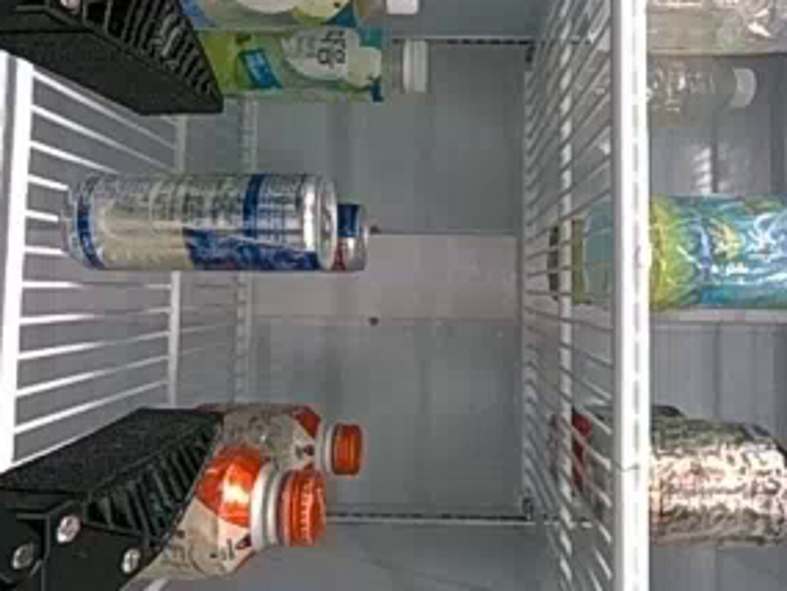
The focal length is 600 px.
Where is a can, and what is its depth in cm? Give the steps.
Position in the image: (191, 222)
Edge pixels: (198, 175), (198, 269)
Size in the image = 269 − 175 = 94 px
Actual size ≈ 4.9 cm
Distance = focal length × actual size ÷ size in the image = 600 × 4.9 ÷ 94 = 31.3 cm
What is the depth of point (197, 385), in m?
0.535
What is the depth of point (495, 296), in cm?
59.4
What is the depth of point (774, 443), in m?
0.313
